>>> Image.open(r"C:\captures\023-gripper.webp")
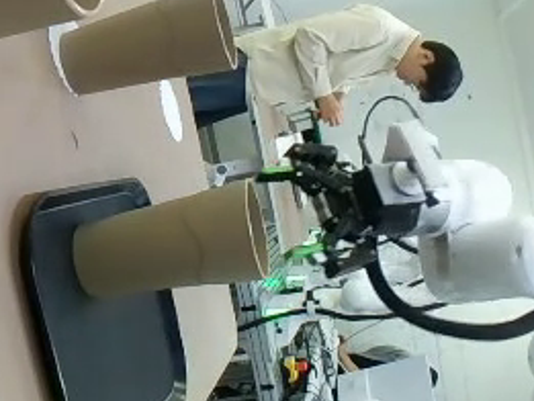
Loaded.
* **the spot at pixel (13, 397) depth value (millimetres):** 481
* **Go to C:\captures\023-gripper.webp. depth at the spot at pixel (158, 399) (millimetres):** 786
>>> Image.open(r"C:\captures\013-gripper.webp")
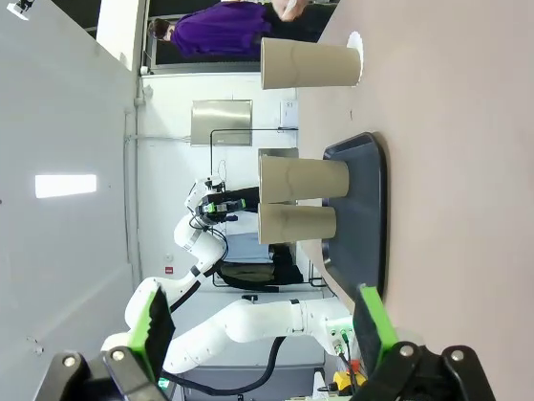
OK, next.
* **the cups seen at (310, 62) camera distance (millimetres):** 502
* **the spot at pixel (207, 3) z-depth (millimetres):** 4064
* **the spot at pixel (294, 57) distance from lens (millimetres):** 497
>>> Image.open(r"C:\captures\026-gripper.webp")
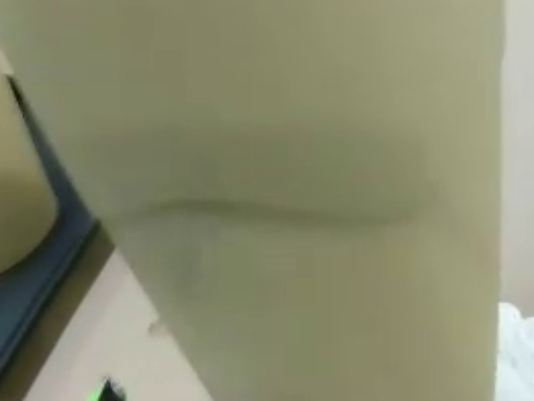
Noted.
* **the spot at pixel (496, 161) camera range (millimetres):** 122
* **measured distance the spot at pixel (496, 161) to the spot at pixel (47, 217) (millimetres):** 231
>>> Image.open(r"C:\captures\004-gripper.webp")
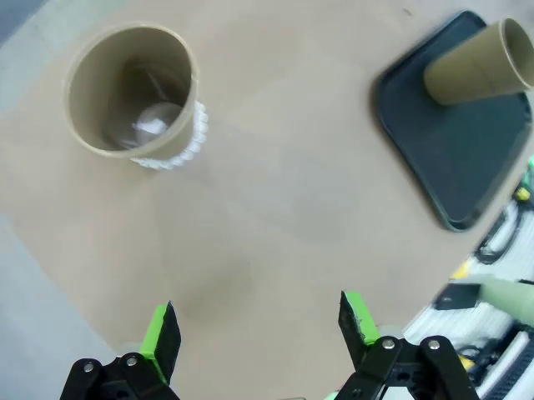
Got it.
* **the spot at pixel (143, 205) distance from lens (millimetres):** 307
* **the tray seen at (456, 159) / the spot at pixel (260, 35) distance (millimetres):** 333
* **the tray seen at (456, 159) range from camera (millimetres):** 391
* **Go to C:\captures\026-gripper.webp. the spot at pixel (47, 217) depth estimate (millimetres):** 310
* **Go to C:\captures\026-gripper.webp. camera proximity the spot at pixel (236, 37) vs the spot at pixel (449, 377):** spot at pixel (236, 37)
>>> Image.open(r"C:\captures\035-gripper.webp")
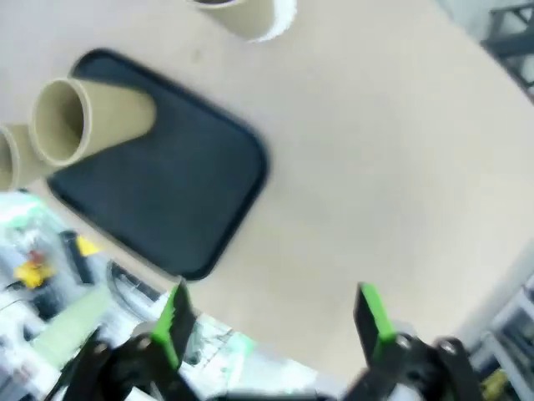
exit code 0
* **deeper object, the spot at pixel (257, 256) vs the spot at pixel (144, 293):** spot at pixel (144, 293)
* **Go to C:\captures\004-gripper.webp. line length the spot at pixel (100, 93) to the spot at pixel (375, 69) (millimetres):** 336
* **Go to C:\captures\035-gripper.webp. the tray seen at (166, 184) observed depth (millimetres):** 402
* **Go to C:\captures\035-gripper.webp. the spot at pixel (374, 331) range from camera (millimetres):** 103
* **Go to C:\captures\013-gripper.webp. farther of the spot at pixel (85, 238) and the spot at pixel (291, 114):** spot at pixel (291, 114)
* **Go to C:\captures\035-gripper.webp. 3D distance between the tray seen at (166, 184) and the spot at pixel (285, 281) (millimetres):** 222
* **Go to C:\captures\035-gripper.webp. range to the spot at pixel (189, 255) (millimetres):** 435
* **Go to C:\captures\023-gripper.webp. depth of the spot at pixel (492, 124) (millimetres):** 4813
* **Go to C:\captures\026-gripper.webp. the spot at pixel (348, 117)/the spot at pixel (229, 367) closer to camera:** spot at pixel (348, 117)
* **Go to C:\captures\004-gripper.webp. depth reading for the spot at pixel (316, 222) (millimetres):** 352
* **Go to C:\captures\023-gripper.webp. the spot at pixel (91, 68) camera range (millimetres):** 682
